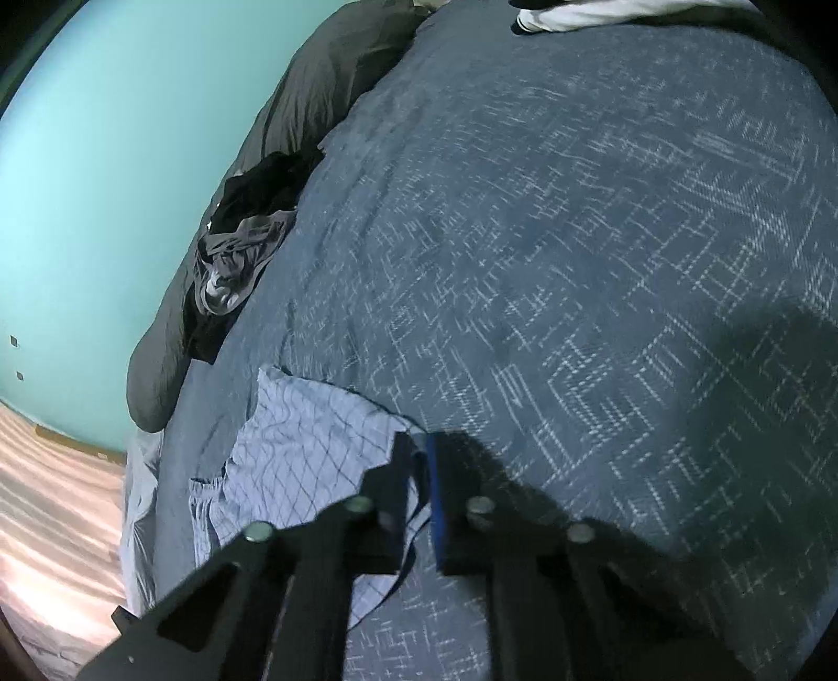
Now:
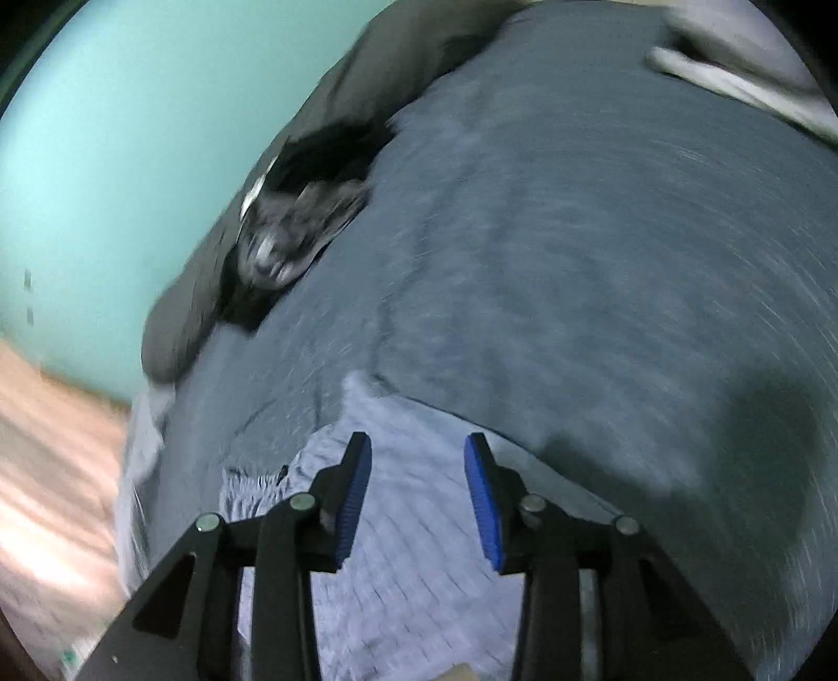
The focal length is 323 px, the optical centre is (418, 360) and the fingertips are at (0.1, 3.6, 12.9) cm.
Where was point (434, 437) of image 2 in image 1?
[306, 403]
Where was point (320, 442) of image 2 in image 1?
[242, 432]
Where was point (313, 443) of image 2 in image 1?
[239, 434]
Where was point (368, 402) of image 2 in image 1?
[270, 387]
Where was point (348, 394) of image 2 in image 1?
[259, 385]
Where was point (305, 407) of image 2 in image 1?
[243, 410]
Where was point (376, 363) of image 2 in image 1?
[282, 356]
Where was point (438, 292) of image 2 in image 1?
[324, 283]
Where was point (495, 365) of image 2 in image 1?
[353, 331]
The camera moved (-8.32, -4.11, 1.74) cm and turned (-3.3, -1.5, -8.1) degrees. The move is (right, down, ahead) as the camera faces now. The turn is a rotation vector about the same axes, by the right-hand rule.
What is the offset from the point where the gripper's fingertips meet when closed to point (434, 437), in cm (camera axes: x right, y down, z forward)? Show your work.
In image 1: (306, 403)
Lens distortion: small
Without the rotation = (306, 403) rotated by (3.3, 1.5, 8.1) degrees = (312, 369)
Disparity in x = 312 − 434 = -122 px
Pixels from centre = 312 − 418 = -106 px
Depth = (focal length × move right − pixels from centre × move ahead) / disparity = (323 × (-8.32) − (-106) × 1.74) / (-122) = (-2687.36 − (-184.44)) / (-122) = -2502.92 / (-122) = 20.5 cm
Right of the camera = (x − centre x) × depth / focal length = (434 − 418) × 20.5 / 323 = 1.0 cm
Down from the camera = (y − centre y) × depth / focal length = (437 − 360) × 20.5 / 323 = 4.9 cm
Offset = (right, down, depth) − fingertips = (1.0, 4.9, 20.5) − (0.1, 3.6, 12.9) = (0.9, 1.3, 7.6) cm
Between the fingers? no
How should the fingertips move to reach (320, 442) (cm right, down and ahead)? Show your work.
In image 1: (242, 432)
Lens distortion: too large to triangulate
Depth ≈ 26.2 cm
Right of the camera ≈ -8.4 cm
Down from the camera ≈ 7.1 cm
Offset = (right, down, depth) − fingertips = (-8.4, 7.1, 26.2) − (0.1, 3.6, 12.9) = (-8.5, 3.5, 13.3) cm
Between the fingers? no
